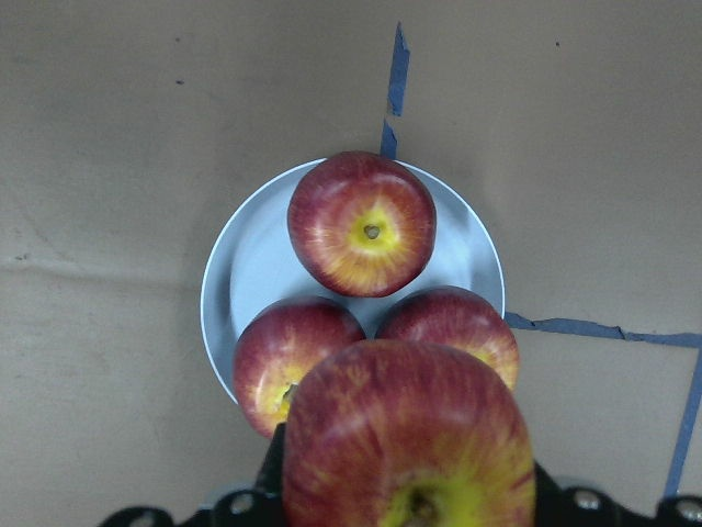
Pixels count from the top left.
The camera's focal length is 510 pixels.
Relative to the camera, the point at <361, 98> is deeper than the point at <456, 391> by nineteen centimetres.
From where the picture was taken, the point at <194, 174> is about thirty centimetres away.
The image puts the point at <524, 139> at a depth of thirty-two centimetres.
